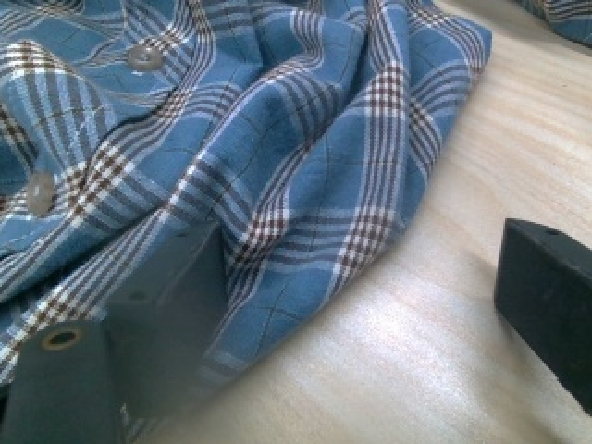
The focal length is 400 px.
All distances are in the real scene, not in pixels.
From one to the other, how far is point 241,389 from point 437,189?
0.255 feet

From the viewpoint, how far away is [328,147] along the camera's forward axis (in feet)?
0.351

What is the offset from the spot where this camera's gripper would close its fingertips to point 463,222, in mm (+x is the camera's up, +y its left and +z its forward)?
(6, -31, 1)

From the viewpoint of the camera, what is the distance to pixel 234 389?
9.8cm

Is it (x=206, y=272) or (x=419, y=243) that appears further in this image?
(x=419, y=243)

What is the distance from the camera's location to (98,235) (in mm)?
100

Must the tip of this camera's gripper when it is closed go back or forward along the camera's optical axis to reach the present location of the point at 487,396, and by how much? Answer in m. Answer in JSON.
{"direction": "back", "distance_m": 0.022}

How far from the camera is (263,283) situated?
0.103 m

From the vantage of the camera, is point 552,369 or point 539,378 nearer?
point 552,369

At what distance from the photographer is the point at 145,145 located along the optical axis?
104 millimetres

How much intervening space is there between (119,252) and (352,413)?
6.6 cm

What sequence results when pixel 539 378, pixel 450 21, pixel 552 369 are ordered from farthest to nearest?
pixel 450 21
pixel 539 378
pixel 552 369

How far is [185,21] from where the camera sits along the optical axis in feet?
0.450

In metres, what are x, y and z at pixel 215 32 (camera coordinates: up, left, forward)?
(0.062, 0.026, 0.132)

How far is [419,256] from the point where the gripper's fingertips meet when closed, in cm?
1.7

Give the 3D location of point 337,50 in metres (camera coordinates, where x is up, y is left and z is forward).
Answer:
(0.051, -0.013, 0.119)

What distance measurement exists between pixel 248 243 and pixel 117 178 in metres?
0.035

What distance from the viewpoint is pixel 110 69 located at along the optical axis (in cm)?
12.7

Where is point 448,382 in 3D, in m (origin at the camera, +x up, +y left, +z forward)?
(-0.038, -0.036, 0.092)

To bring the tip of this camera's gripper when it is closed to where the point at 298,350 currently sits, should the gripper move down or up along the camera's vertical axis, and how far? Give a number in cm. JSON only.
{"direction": "down", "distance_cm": 2.6}

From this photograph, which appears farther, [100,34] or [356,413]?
[100,34]

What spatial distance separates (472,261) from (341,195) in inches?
1.59

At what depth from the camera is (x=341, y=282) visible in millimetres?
101

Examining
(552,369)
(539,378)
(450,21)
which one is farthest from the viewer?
(450,21)

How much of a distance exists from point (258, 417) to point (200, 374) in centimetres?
1.9

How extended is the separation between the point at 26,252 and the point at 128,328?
0.172ft

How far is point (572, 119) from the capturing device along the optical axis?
0.414ft
